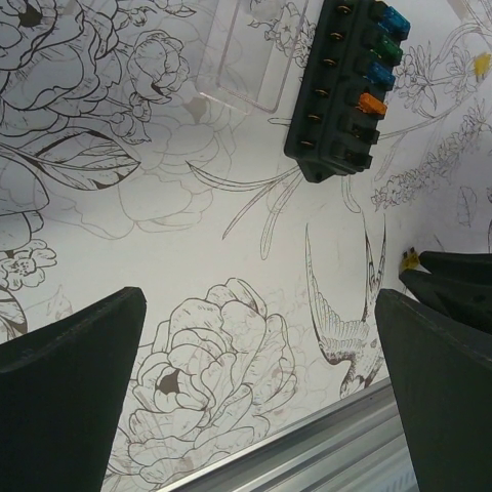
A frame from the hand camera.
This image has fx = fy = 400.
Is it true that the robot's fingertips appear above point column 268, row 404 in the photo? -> Yes.
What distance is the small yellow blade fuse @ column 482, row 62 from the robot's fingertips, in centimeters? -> Estimated at 32.2 centimetres.
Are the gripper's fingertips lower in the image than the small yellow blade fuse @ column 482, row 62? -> Yes.
